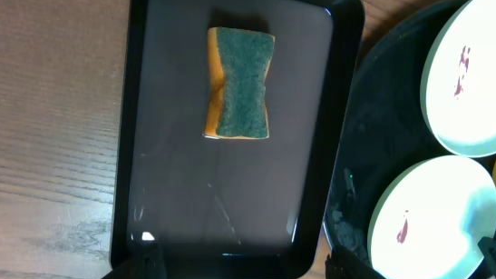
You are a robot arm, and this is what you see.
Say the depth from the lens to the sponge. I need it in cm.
24.8 centimetres.
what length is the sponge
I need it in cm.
9.0 centimetres.
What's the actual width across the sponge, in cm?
4.9 centimetres.
